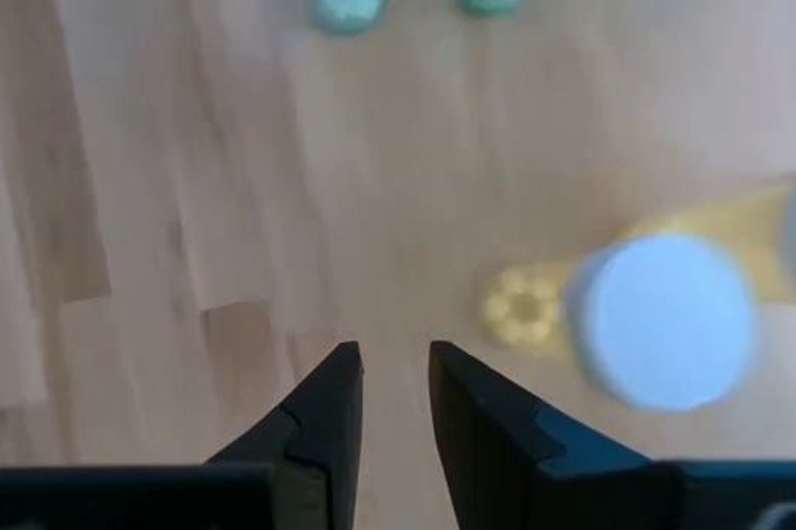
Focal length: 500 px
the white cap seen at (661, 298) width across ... 5.4 centimeters
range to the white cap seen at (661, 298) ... 13.8 centimeters
